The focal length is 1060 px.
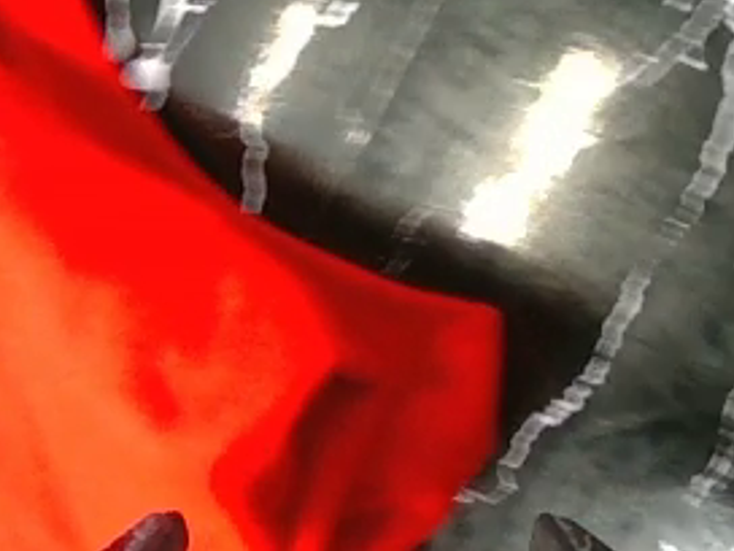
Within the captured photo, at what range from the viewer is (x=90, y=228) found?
0.631 feet

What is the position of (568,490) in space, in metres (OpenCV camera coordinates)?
(0.034, 0.036, 0.175)

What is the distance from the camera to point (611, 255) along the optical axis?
0.168 m

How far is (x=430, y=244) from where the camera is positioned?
0.185 metres

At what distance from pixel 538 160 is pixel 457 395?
40 mm

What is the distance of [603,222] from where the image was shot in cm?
16.8

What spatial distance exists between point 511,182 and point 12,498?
0.117 metres

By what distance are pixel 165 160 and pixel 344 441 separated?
0.068 m

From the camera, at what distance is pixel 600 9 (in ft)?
0.541

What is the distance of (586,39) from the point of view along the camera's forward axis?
167 millimetres

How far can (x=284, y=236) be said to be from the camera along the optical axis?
18.8 cm

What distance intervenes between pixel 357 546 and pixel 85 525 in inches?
2.15

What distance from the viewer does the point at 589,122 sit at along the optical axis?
0.550 ft

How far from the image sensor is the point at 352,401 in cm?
17.1

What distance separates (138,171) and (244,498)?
6.4 cm

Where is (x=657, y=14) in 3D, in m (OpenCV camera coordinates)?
(0.043, -0.038, 0.160)

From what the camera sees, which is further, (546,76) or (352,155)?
(352,155)

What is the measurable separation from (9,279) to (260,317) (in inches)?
2.25

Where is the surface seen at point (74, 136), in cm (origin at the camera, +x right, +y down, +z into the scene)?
(-5.5, -2.6, 20.2)
